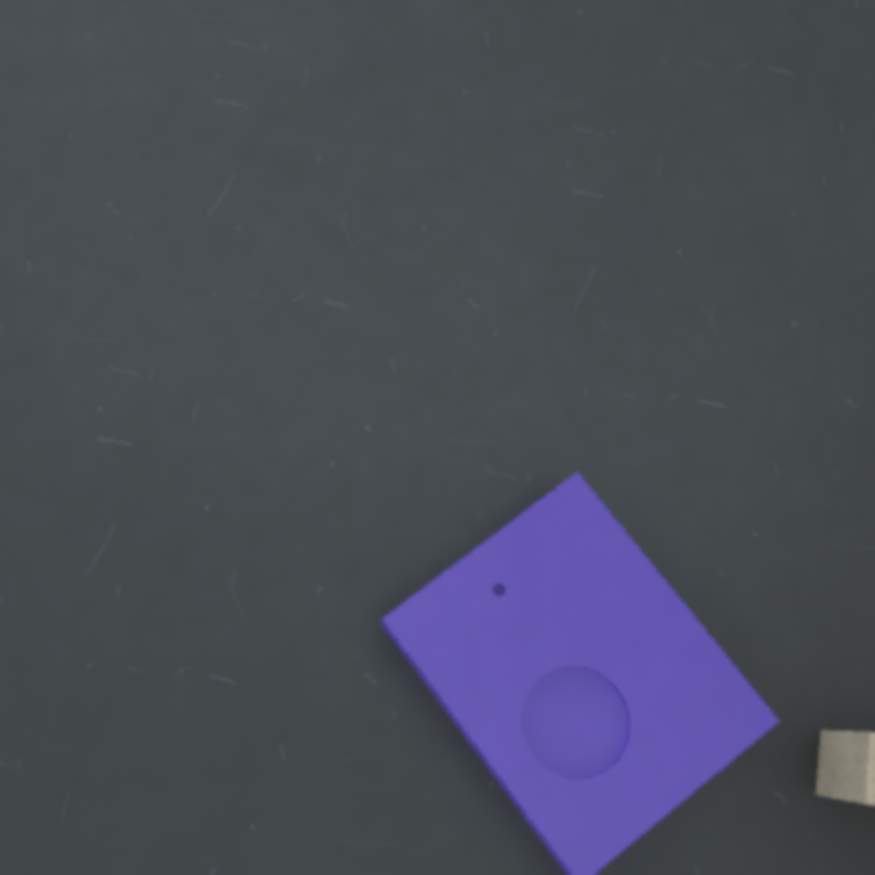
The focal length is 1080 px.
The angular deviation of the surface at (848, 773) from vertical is 0°.
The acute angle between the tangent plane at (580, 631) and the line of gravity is 90°.
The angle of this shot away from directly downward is 15°.
